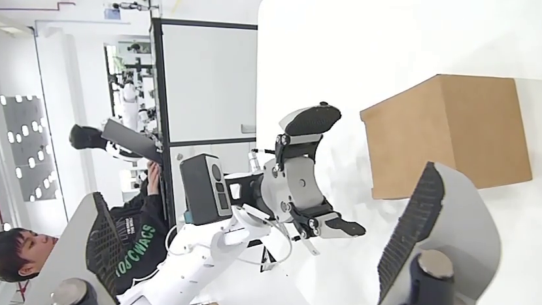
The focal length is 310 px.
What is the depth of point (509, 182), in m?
0.220
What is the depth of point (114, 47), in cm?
521.0
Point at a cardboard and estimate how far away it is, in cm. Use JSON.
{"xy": [463, 123], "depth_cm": 21.0}
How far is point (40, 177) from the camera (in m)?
5.674
